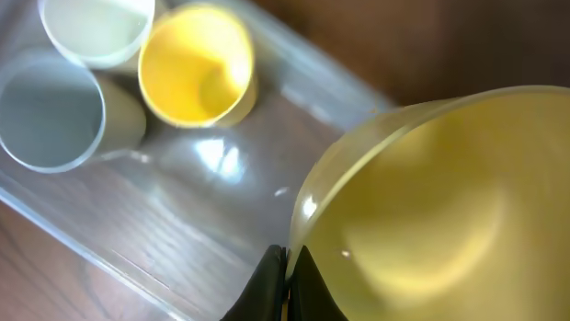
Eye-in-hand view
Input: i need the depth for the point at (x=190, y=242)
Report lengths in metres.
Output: Approx. 0.288m
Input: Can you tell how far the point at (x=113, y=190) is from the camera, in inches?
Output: Approx. 11.3in
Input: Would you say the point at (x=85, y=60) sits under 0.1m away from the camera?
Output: No
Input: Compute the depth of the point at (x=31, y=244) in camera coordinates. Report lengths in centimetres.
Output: Approx. 28.9cm
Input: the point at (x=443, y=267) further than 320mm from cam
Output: No
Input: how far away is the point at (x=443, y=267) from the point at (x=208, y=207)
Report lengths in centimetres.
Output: Approx. 21.0cm
